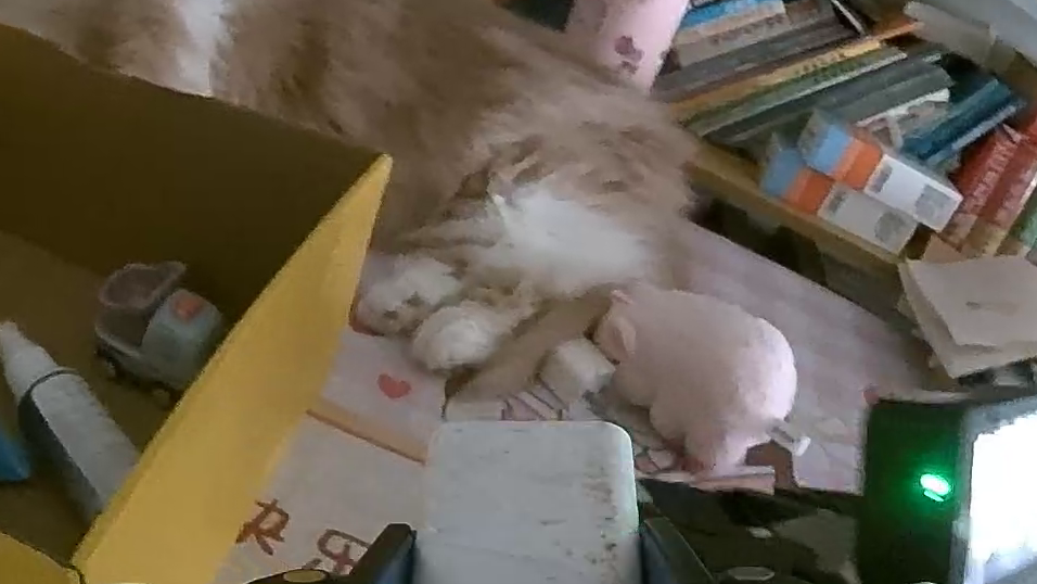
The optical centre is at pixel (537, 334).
> camera frame is x right, y down, z forward. where is the pink plush pig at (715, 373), in metres?
(0.089, 0.015, 0.395)
